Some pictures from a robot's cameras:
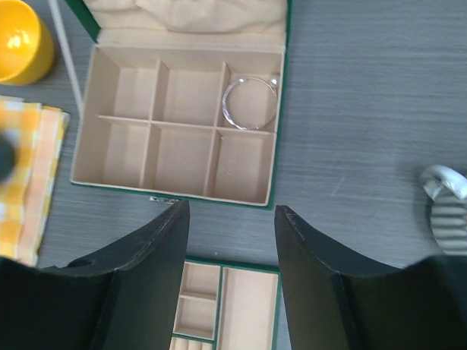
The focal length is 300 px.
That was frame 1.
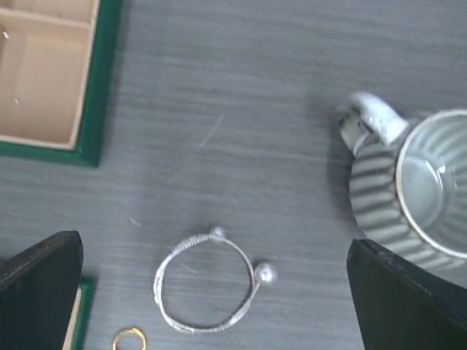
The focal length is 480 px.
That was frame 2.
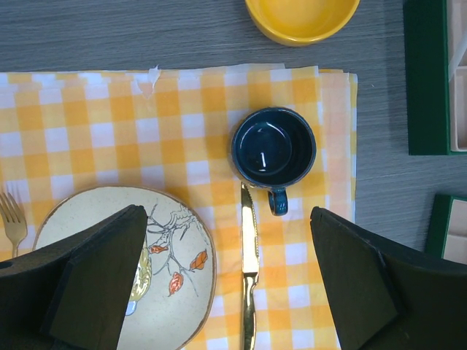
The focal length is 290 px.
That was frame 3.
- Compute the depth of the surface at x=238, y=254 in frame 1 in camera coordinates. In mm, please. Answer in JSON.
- {"value_mm": 358}
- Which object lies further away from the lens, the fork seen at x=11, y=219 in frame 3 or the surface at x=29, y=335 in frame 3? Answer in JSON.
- {"value": "fork seen at x=11, y=219 in frame 3"}
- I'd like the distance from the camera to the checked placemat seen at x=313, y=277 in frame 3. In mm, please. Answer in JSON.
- {"value_mm": 331}
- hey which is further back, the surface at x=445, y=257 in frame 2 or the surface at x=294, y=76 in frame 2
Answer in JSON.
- {"value": "surface at x=294, y=76 in frame 2"}
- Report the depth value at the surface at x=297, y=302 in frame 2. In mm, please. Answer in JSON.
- {"value_mm": 331}
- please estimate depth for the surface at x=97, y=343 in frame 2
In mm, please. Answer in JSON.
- {"value_mm": 311}
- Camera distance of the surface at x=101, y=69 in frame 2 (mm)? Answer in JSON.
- {"value_mm": 301}
